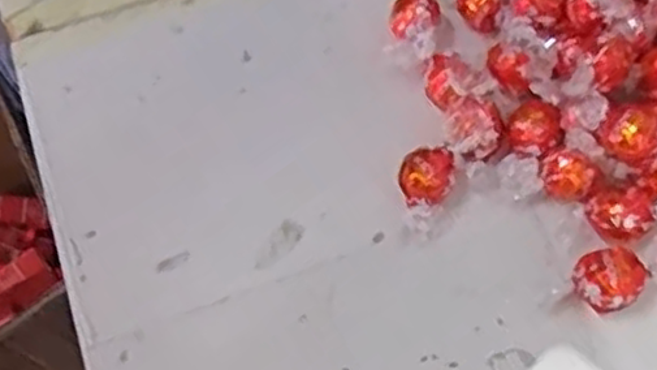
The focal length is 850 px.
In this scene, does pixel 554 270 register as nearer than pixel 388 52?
Yes

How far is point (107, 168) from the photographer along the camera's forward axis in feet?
1.519

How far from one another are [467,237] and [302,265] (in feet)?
0.277

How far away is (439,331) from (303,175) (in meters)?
0.110

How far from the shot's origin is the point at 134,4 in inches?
20.02

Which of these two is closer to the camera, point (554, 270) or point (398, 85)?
point (554, 270)

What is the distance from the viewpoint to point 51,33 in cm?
50.6

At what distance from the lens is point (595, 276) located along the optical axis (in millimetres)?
389

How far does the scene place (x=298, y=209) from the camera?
445mm

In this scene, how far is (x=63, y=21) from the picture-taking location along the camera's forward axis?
510mm

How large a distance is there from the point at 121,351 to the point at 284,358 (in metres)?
0.080

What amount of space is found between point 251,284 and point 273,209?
0.139 feet

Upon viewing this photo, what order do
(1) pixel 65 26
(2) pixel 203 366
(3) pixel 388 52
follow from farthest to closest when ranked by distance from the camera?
(1) pixel 65 26
(3) pixel 388 52
(2) pixel 203 366

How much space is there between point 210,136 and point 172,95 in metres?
0.035

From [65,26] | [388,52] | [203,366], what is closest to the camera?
[203,366]

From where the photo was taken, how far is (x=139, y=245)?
44.4 cm

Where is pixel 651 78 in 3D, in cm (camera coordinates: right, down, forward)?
(16.1, -5.3, 41.8)

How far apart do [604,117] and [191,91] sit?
0.224 metres

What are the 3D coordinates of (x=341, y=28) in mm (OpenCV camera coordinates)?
(8, -89, 486)

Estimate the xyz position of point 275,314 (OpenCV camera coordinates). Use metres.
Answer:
(-0.026, 0.063, 0.417)

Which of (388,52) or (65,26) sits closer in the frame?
(388,52)

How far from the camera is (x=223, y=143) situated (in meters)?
0.466

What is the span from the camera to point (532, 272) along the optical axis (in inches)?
16.35
